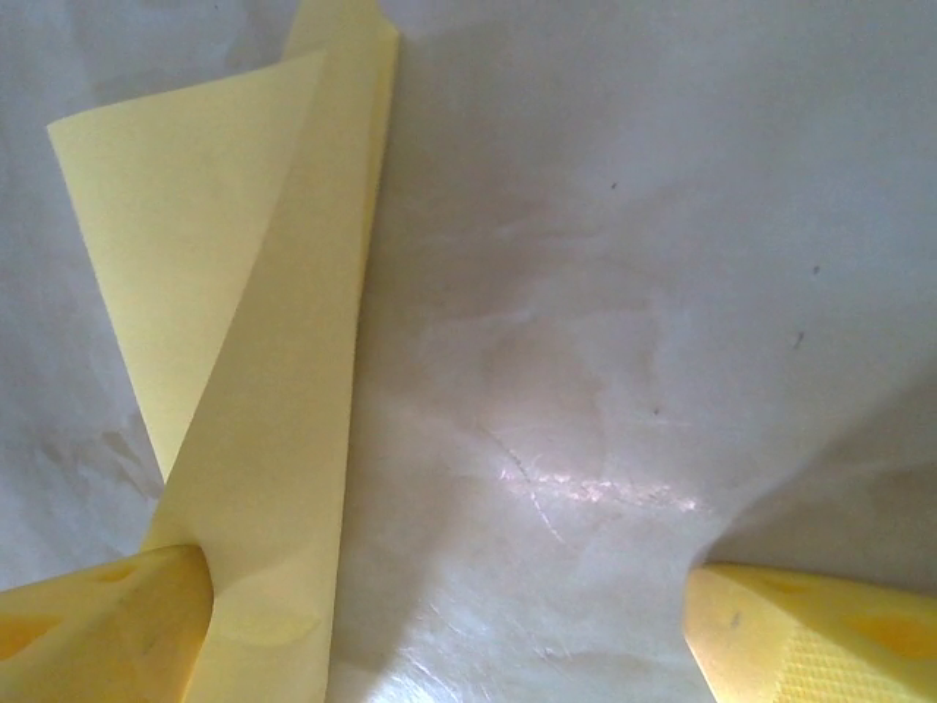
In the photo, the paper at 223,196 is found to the left of the gripper.
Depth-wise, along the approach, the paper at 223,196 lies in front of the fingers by 3 centimeters.
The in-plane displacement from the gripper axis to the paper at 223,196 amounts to 4 centimeters to the left and 5 centimeters up.
